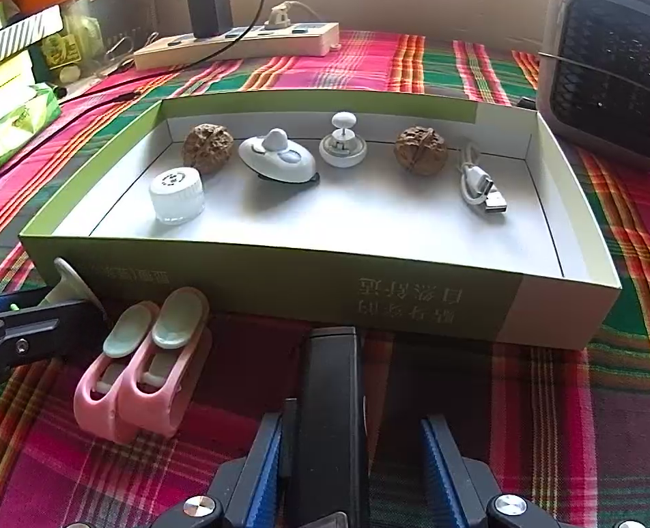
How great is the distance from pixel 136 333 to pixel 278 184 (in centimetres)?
11.9

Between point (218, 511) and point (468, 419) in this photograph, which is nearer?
point (218, 511)

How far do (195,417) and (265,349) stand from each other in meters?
0.04

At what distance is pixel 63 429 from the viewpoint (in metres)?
0.13

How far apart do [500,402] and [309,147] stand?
0.18 meters

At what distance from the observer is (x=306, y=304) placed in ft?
0.48

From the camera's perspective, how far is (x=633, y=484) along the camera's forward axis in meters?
0.10

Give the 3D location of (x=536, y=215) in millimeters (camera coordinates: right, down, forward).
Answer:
(107, -27, 194)

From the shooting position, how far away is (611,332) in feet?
0.47

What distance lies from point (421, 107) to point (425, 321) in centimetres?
14.4

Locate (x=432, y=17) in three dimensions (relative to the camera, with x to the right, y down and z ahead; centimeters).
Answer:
(14.7, -36.2, 51.9)

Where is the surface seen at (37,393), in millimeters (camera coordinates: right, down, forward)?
(-120, 49, 138)

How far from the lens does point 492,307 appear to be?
12.9 cm

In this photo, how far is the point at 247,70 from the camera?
0.39 m

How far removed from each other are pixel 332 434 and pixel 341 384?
0.01 metres

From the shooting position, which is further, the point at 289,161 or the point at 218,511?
the point at 289,161

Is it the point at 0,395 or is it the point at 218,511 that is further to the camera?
the point at 0,395

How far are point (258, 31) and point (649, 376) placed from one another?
19.70 inches

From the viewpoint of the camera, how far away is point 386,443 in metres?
0.12

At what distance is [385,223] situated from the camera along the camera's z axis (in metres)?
0.19

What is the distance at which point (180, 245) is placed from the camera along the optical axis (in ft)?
0.45

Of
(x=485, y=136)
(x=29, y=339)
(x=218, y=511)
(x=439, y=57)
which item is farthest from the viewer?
(x=439, y=57)

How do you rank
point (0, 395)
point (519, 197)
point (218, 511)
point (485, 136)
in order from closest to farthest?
1. point (218, 511)
2. point (0, 395)
3. point (519, 197)
4. point (485, 136)
